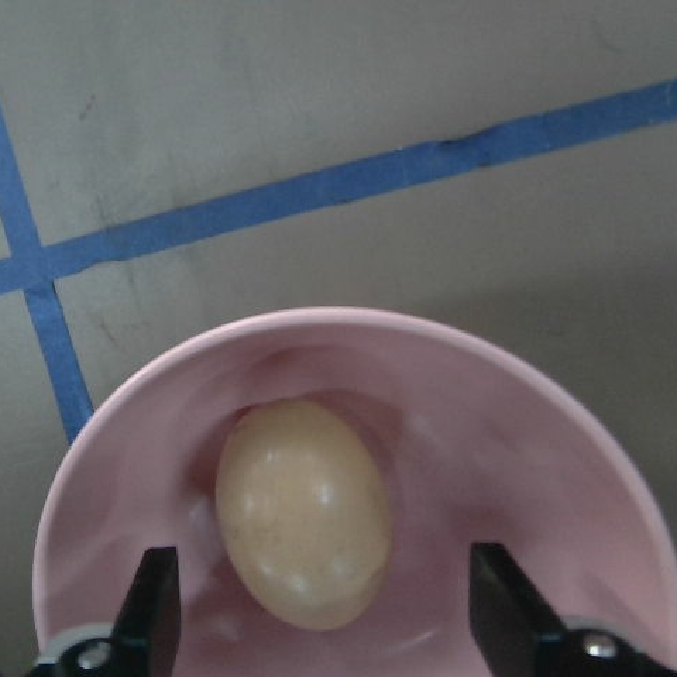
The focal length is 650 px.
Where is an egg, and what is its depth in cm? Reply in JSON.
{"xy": [302, 501], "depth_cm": 15.6}
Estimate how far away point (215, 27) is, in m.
0.18
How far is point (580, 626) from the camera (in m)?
0.12
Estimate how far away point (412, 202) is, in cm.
17.4
